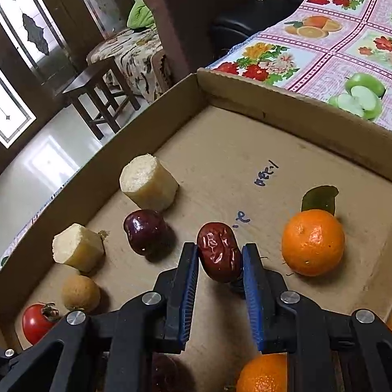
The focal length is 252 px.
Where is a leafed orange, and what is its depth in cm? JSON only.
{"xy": [314, 242], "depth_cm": 11.0}
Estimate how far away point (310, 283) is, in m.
0.125
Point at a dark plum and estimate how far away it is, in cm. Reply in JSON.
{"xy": [146, 232], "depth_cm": 14.4}
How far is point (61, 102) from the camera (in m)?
2.423
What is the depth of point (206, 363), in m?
0.111
